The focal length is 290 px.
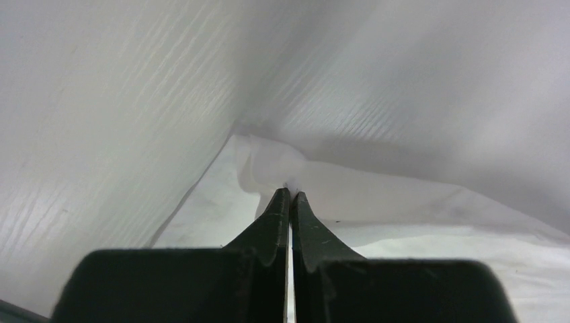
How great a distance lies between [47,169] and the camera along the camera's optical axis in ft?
0.612

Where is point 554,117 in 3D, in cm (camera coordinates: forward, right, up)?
(18.8, 17.3, 2.9)

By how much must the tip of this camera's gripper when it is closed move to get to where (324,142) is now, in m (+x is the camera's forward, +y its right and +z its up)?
(0.039, 0.022, 0.031)

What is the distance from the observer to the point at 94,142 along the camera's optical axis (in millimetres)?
181

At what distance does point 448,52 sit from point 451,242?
14.0 cm

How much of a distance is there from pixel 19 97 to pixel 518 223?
348 mm

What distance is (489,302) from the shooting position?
1.19 inches

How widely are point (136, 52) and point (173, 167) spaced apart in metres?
0.072

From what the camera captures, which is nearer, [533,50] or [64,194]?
[533,50]

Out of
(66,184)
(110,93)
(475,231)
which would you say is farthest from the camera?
(475,231)

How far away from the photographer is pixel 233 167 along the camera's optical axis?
0.632 feet

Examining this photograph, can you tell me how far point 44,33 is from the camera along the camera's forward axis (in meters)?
0.155

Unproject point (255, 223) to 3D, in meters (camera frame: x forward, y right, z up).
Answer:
(0.100, -0.012, -0.021)

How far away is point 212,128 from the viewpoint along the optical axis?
0.181m

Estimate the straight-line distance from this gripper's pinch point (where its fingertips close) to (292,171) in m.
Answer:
0.046

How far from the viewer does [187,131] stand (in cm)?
18.1

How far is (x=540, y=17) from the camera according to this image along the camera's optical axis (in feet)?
0.534

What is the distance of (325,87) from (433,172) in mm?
98

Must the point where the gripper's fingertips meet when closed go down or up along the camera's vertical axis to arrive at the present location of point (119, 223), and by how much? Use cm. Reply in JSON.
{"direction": "down", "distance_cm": 2.5}

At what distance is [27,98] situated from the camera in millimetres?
168

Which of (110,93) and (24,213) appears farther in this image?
(24,213)

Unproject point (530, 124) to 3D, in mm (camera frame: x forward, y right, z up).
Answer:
(189, 158, 25)

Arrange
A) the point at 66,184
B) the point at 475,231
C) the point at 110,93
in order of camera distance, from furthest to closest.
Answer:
1. the point at 475,231
2. the point at 66,184
3. the point at 110,93

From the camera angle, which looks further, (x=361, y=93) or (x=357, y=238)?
(x=357, y=238)

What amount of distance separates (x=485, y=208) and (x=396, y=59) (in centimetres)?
13.3

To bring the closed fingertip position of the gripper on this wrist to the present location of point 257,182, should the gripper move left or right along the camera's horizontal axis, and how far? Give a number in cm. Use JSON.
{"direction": "left", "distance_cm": 2.2}

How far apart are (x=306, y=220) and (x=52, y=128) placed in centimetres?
17.3
